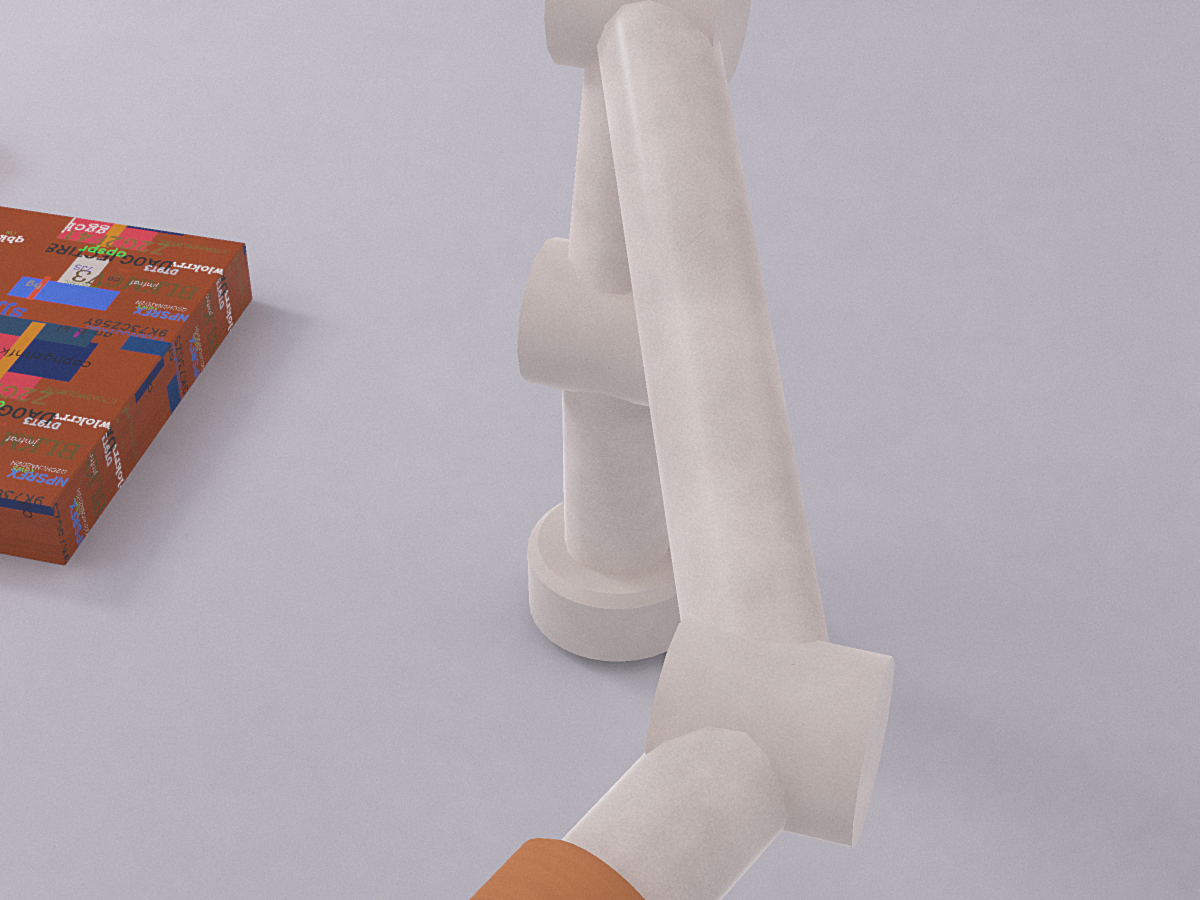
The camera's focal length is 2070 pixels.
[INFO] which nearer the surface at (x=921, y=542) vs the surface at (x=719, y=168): The surface at (x=719, y=168)
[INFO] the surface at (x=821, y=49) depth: 116.7 centimetres
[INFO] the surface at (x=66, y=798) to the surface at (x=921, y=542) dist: 34.7 centimetres
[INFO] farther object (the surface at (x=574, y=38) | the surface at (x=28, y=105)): The surface at (x=28, y=105)
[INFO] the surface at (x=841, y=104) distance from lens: 111.8 centimetres
